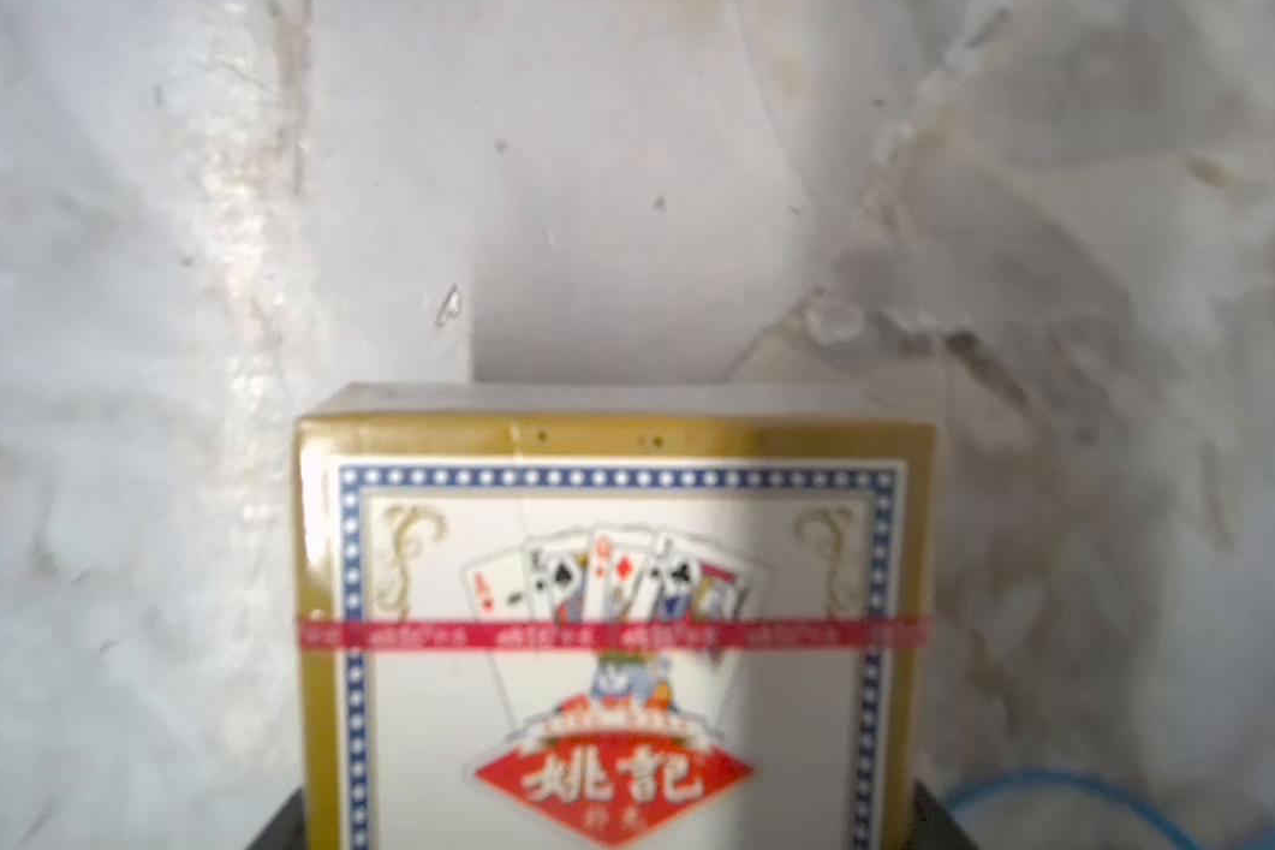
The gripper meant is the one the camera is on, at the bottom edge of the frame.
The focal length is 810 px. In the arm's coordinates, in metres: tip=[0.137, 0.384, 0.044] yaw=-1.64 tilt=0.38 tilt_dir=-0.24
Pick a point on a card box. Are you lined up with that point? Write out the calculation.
Card box: pixel (611, 708)
Spot straight below the gripper: (616, 824)
Gap right in the picture ≈ -0.002 m
Gap up in the picture ≈ 0.023 m
Picture right, in the arm's axes = (cos(yaw), sin(yaw)) = (cos(-1.64), sin(-1.64)) = (-0.069, -0.998)
Picture up, in the arm's axes = (-sin(yaw), cos(yaw)) = (0.998, -0.069)
Move = gap right * picture right + gap up * picture up = -0.002 * (-0.069, -0.998) + 0.023 * (0.998, -0.069) = (0.023, 0.000) m
Target = tip + move = (0.137, 0.384) + (0.023, 0.000) = (0.160, 0.384) m
Length of the move = sqrt(0.023^2 + 0.000^2) = 0.023 m
Lined up (within 0.02 m)? 0.023 >= 0.02, so no
